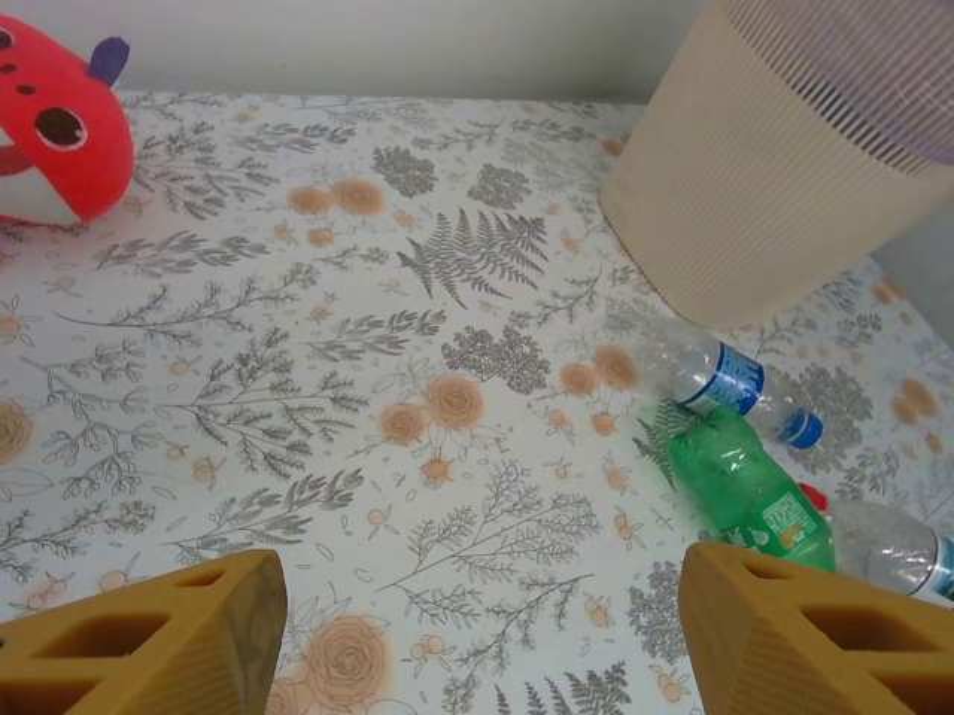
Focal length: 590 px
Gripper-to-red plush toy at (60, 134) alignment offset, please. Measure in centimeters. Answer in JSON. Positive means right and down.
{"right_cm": -23.3, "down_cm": -4.5}
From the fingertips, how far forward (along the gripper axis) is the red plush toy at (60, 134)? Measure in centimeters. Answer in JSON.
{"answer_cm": 27.3}
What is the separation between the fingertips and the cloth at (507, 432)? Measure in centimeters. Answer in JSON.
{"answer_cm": 31.6}
